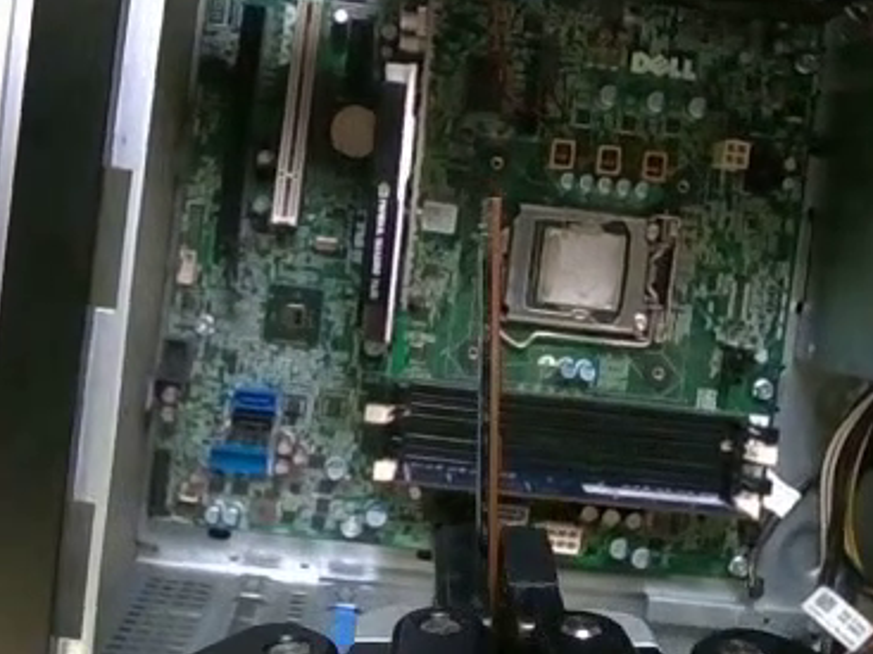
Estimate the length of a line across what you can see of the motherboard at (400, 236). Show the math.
Actual span ≈ 24.5 cm
Endpoints: (180, 214), (792, 277)
Apparent span = sqrt((792 - 180)^2 + (277 - 214)^2) = 615 px
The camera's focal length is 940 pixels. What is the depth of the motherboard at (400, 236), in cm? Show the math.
Depth = focal length * actual span / apparent span = 940 * 24.5 / 615 = 37.4 cm
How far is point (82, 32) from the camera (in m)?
0.207
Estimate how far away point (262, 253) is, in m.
0.366
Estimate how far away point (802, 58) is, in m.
0.374
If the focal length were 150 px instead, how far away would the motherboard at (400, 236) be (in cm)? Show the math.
Depth = focal length * actual span / apparent span = 150 * 24.5 / 615 = 6.0 cm
